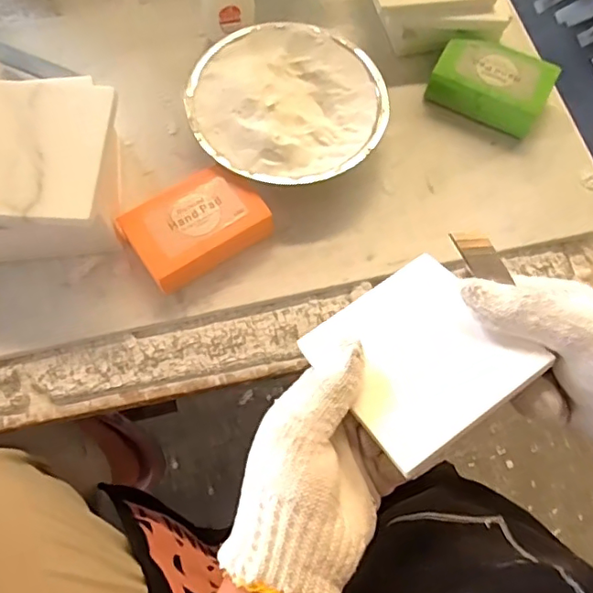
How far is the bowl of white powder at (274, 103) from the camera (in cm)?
43.5
